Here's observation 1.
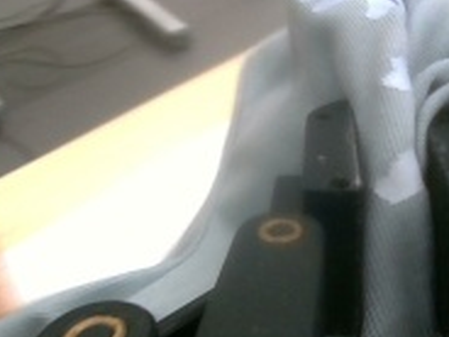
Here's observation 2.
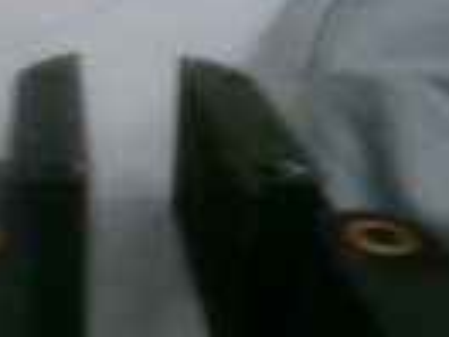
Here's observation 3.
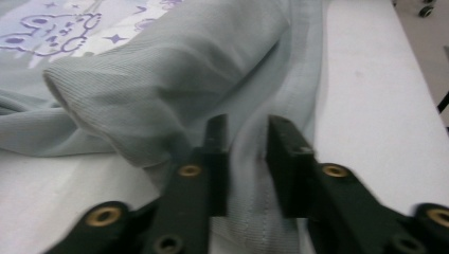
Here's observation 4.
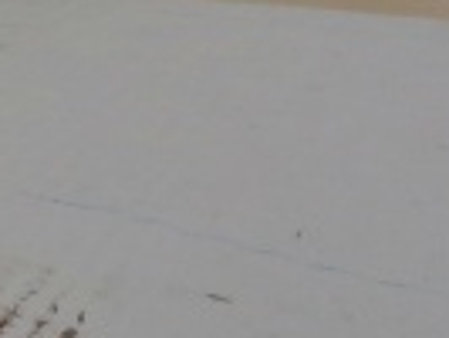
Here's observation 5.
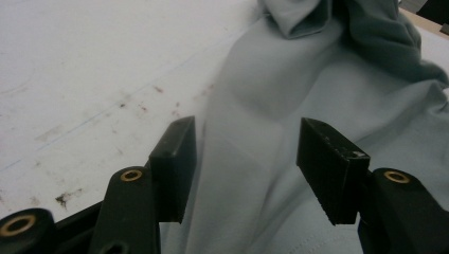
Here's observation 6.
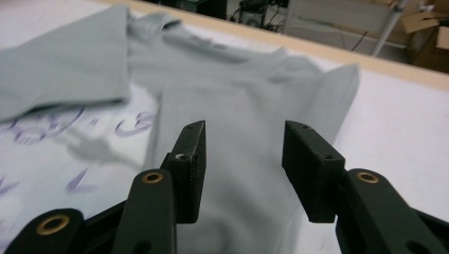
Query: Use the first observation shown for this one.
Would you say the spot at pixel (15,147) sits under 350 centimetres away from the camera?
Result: Yes
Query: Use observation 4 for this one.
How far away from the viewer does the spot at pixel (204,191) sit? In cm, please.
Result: 26.3 centimetres
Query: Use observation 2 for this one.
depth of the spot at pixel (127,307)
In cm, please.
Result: 10.1 centimetres
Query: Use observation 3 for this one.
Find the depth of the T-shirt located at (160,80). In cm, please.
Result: 8.3 centimetres
